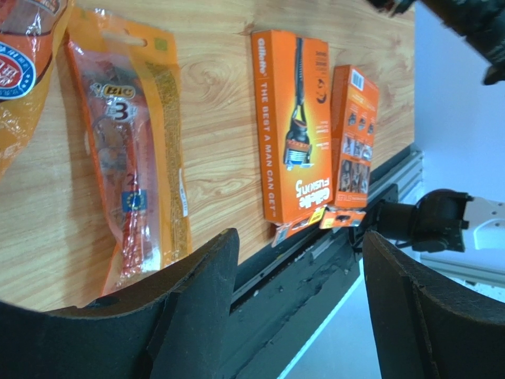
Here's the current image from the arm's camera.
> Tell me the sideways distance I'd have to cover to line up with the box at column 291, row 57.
1.1 centimetres to the left.
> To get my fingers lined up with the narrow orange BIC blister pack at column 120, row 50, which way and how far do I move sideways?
11.0 centimetres to the left.
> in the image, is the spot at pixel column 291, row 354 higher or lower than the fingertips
Lower.
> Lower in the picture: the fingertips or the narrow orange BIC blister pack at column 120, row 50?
The fingertips.
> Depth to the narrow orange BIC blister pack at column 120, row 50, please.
20.4 centimetres.
